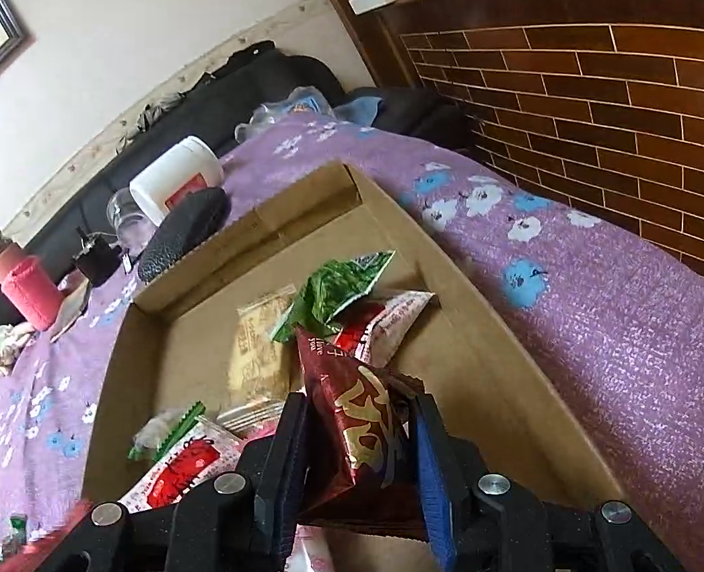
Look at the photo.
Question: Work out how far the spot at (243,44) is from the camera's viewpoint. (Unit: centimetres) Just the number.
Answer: 148.4

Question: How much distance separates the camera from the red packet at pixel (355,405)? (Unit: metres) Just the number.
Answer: 0.105

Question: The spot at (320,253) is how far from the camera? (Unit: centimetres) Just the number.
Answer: 28.6

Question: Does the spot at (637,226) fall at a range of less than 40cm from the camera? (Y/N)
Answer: N.

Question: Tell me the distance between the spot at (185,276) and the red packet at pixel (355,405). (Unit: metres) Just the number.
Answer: 0.245

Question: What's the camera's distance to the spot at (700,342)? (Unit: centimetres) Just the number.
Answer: 11.1

